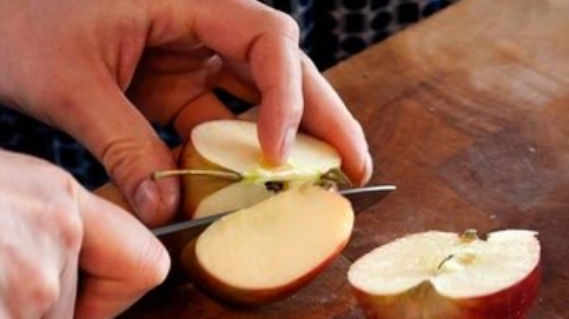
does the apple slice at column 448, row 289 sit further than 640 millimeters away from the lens Yes.
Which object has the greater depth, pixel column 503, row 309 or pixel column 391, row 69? In terms of distance to the camera, between pixel column 503, row 309 and pixel column 391, row 69 the larger belongs to pixel column 391, row 69.
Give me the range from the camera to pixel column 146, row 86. The distance from the camera to pixel column 146, row 86 is 976 millimeters.
